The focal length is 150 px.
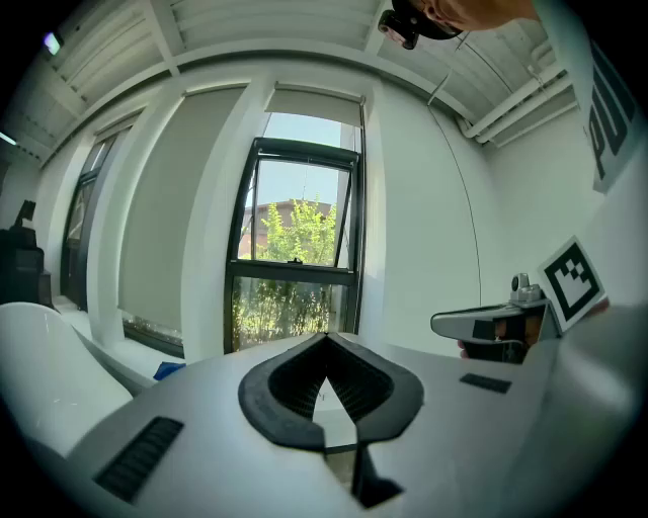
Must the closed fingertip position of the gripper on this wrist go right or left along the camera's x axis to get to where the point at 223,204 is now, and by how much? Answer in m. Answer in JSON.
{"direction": "left", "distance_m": 0.501}

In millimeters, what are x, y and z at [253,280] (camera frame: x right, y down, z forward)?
(-447, 139, 901)

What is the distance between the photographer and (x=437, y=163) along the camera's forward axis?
2.608 ft

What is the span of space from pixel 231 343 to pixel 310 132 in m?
1.653

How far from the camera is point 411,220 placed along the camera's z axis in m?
0.697

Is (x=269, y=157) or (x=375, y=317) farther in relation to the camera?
(x=269, y=157)

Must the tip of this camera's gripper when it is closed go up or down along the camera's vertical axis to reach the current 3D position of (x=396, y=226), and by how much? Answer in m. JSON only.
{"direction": "up", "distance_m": 0.206}

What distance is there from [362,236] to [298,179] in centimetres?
60.4

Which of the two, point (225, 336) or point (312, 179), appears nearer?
point (225, 336)

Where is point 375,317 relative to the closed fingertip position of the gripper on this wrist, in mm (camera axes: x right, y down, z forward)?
(228, 226, 575)

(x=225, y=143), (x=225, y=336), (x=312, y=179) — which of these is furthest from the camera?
(x=312, y=179)

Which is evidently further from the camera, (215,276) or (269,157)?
(269,157)

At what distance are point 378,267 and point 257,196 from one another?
88.6 cm

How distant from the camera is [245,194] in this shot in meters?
0.799

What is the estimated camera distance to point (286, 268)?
82.8 cm

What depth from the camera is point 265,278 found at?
807mm

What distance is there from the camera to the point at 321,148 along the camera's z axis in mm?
911

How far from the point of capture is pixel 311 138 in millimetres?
1029

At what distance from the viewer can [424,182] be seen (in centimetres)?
74.5

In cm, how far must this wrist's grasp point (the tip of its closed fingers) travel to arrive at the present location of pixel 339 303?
92.7

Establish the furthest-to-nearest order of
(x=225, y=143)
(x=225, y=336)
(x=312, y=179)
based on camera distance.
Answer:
(x=312, y=179) → (x=225, y=336) → (x=225, y=143)

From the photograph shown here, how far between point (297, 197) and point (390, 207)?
24.44 inches

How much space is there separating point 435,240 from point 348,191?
65.6cm

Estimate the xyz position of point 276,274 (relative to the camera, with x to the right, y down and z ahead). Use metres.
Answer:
(-0.266, 0.089, 0.818)

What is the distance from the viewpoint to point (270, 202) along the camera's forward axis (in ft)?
3.192

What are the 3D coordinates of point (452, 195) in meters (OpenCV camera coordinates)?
(0.822, -0.409, 0.790)

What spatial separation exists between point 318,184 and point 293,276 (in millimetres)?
667
